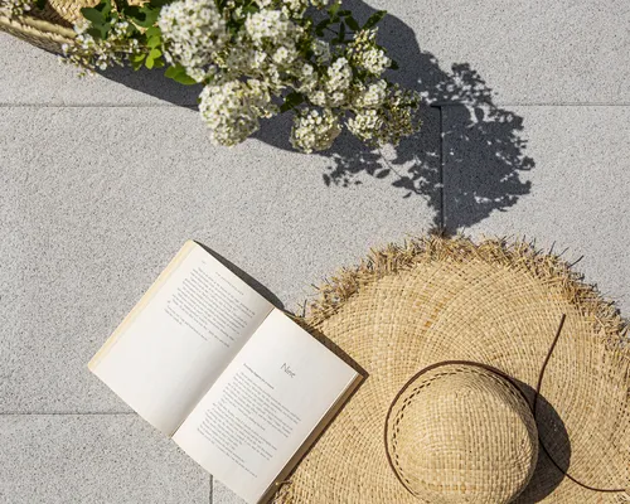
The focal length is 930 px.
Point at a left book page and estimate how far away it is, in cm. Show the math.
Pixel: (180, 337)
Edge pixels: (130, 405), (231, 274)
Size in pixels = √((231 - 130)² + (405 - 274)²) = 165 px
Physical size ≈ 19.5 cm
Distance = focal length × physical size / size in pixels = 930 × 19.5 / 165 = 109.9 cm
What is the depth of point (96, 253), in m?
1.134
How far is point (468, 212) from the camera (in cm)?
113.2
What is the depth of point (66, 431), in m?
1.130
